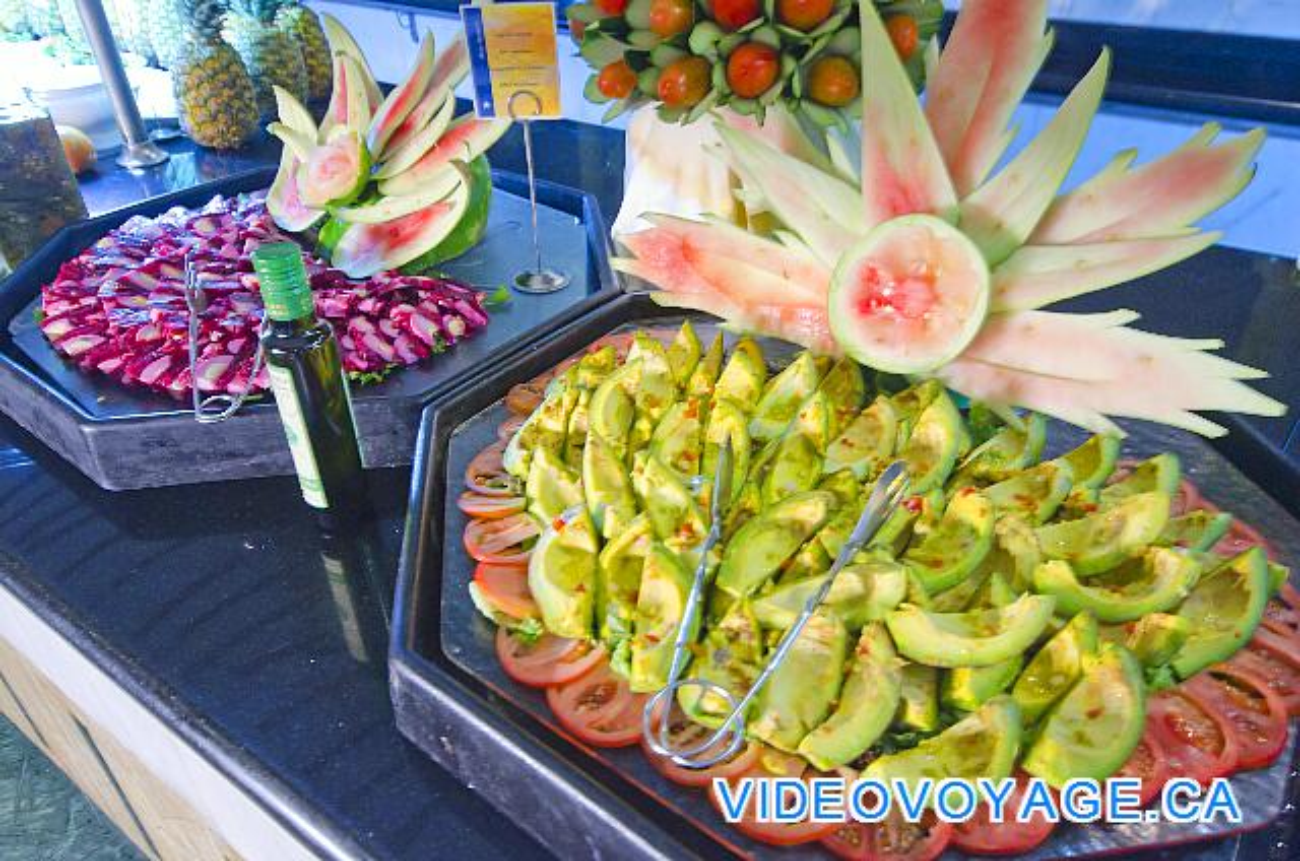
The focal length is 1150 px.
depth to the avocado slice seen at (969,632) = 66.1 cm
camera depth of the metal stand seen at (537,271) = 127.4 cm
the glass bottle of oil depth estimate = 82.1 cm
